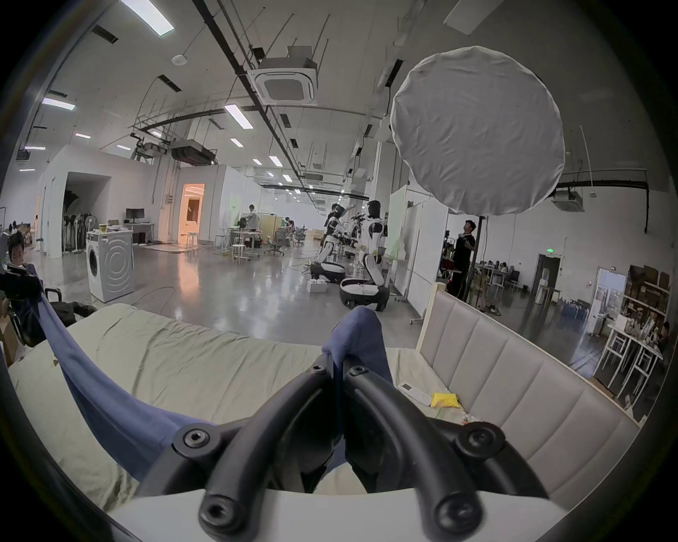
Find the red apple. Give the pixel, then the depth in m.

I can't tell, because I don't see any red apple.

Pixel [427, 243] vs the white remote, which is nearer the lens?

the white remote

